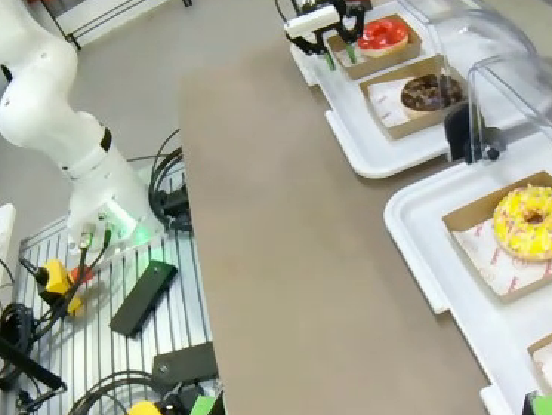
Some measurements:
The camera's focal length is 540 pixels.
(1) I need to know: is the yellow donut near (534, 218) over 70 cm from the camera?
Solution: No
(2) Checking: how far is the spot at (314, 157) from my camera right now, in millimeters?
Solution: 790 mm.
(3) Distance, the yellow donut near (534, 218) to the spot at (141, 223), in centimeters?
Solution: My estimate is 74.9 cm.
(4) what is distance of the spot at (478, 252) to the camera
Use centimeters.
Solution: It's roughly 56.6 cm from the lens.
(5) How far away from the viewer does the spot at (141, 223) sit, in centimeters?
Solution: Its depth is about 104.9 cm.
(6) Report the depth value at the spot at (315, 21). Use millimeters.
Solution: About 732 mm.
